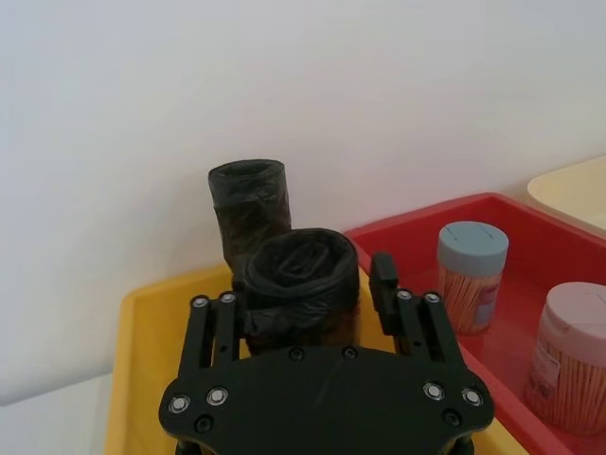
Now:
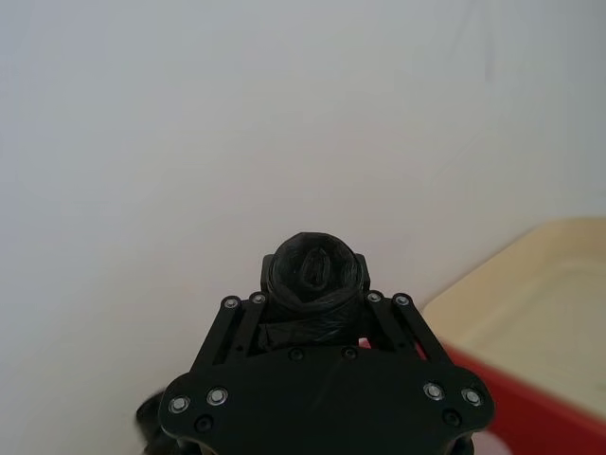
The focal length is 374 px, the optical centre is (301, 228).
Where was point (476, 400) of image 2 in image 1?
on the gripper
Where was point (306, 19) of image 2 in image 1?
out of view
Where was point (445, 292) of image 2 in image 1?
[560, 175]
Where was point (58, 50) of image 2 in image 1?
out of view
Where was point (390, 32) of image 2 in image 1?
out of view
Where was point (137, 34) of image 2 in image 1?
out of view
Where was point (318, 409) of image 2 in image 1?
on the gripper
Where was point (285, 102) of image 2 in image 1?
out of view
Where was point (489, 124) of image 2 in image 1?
out of view
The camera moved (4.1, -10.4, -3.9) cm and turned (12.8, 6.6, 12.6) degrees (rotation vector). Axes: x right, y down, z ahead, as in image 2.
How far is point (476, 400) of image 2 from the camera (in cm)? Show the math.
In image 1: it moves with the camera, so can't triangulate
Depth ≈ 10.4 cm
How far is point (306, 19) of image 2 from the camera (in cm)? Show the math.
In image 1: out of view, so can't triangulate
Depth ≈ 32.5 cm
